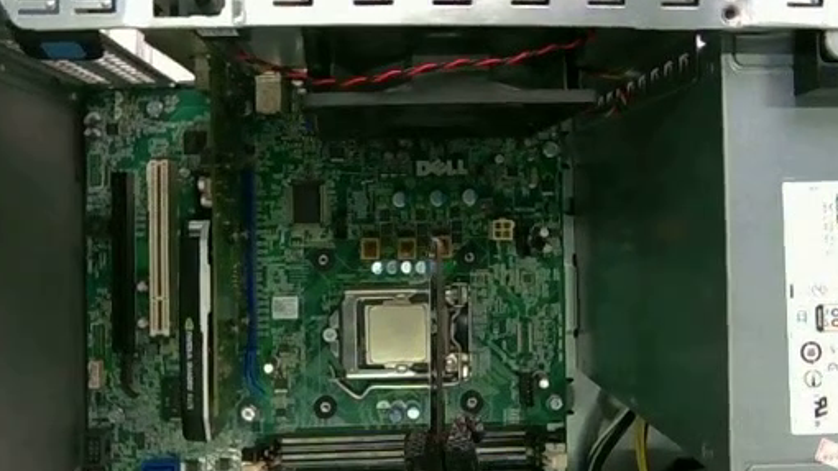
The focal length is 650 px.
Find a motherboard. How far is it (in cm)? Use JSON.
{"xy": [271, 263], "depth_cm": 33.2}
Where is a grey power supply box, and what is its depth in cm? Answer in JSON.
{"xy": [753, 296], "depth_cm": 19.9}
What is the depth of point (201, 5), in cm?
17.7
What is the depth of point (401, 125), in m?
0.25
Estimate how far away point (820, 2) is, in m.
0.19
